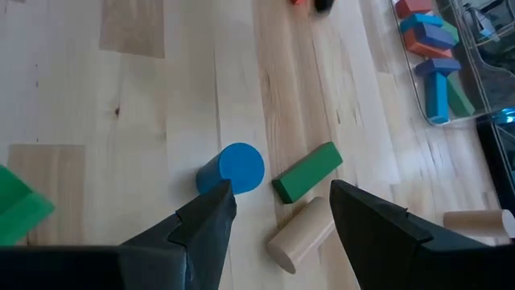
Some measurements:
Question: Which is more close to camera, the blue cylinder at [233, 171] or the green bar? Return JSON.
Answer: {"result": "blue cylinder"}

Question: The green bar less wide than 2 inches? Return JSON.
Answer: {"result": true}

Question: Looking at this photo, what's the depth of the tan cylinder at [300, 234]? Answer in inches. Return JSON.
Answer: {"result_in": 8.0}

